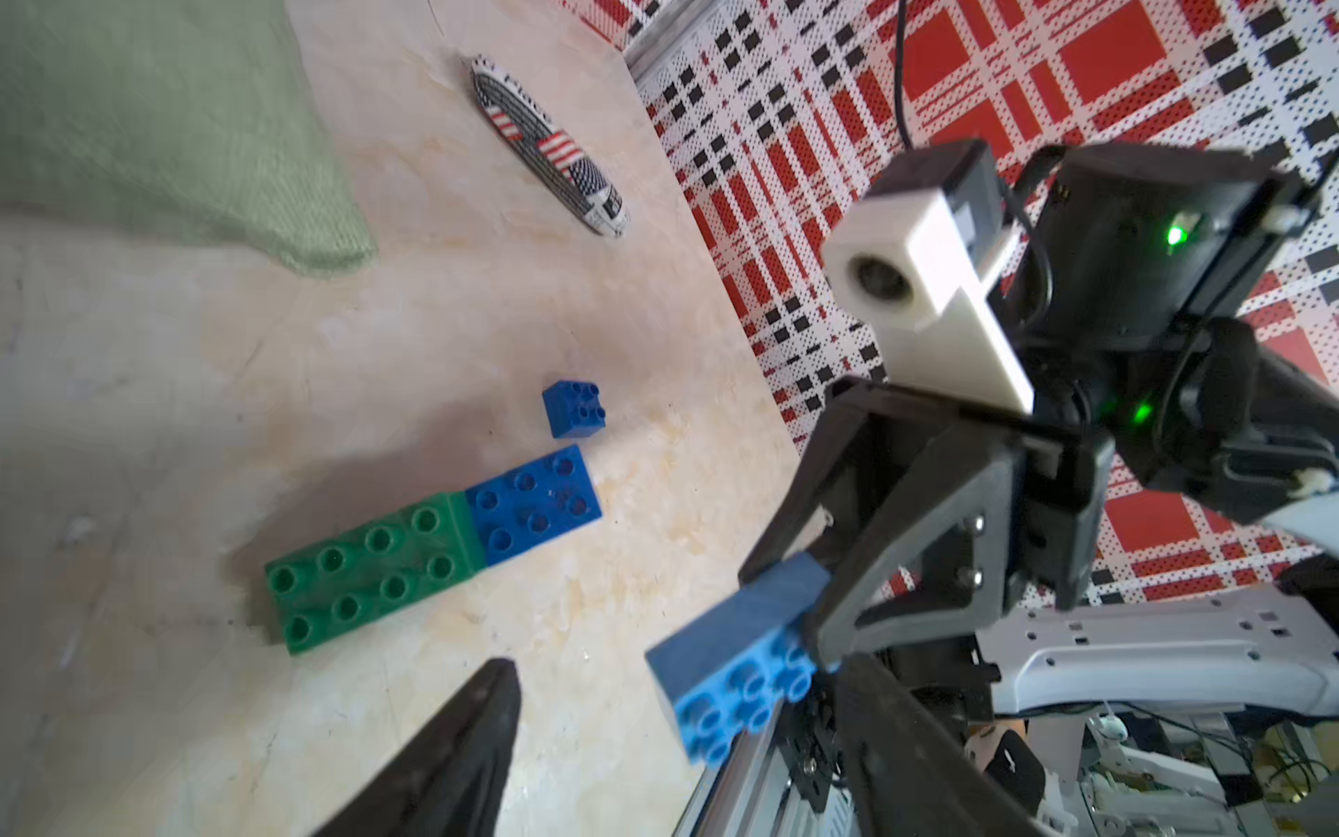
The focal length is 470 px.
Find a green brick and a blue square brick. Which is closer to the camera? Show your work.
Green brick: pixel (356, 577), depth ≈ 16.2 cm
Blue square brick: pixel (532, 503), depth ≈ 18.9 cm
Compare the depths: 16.2 < 18.9
Closer to the camera: green brick
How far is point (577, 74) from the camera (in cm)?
53.4
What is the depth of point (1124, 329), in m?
0.180
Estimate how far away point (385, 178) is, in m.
0.271
